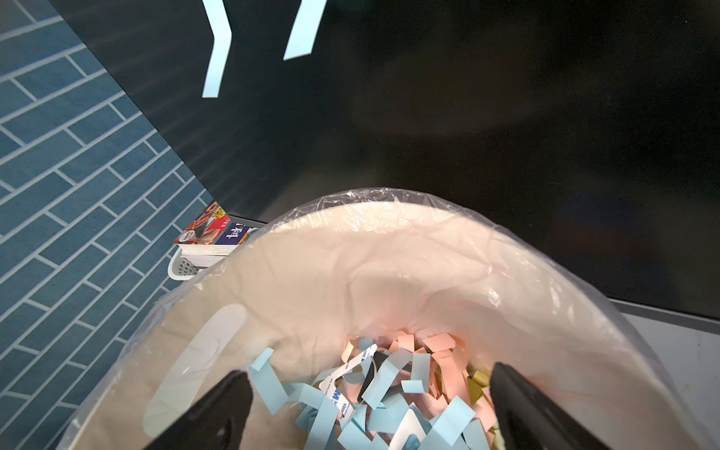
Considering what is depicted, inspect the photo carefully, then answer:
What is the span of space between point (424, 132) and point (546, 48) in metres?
0.07

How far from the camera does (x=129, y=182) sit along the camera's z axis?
1.874 ft

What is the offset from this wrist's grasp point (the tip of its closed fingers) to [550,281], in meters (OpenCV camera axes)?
(0.082, -0.031, 0.016)

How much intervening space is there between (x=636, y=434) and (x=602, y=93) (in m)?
0.14

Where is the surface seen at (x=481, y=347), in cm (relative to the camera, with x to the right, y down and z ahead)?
(9.8, 8.8, 20.7)

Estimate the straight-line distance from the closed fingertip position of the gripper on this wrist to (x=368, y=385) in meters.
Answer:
0.20

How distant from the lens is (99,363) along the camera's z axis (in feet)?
1.80

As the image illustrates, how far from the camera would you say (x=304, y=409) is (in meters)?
0.27

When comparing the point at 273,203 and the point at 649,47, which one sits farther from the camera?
the point at 273,203

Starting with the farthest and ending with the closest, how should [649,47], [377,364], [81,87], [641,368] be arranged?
[81,87], [377,364], [649,47], [641,368]

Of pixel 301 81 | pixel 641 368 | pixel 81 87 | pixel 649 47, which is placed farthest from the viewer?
pixel 81 87

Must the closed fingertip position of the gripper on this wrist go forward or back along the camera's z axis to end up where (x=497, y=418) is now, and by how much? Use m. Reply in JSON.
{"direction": "back", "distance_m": 0.024}

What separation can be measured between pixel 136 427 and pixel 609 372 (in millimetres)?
250

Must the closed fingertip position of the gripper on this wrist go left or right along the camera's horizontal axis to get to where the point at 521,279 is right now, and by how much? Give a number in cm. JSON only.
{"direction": "right", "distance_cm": 7.9}

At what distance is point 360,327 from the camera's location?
0.29m

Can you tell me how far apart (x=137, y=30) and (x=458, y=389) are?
413mm

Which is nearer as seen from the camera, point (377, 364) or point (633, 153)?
point (633, 153)

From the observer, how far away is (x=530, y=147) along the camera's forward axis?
0.15 m

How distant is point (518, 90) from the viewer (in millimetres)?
134

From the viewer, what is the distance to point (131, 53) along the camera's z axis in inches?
9.52

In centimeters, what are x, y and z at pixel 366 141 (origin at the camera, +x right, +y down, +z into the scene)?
(0.3, -6.5, 19.6)

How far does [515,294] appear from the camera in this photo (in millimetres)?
135

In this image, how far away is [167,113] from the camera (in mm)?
289

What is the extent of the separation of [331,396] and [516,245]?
23.5cm

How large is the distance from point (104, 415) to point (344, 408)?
0.19 metres

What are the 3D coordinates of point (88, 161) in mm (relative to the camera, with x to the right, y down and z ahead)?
(-557, -135, 512)

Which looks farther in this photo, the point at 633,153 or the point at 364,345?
the point at 364,345
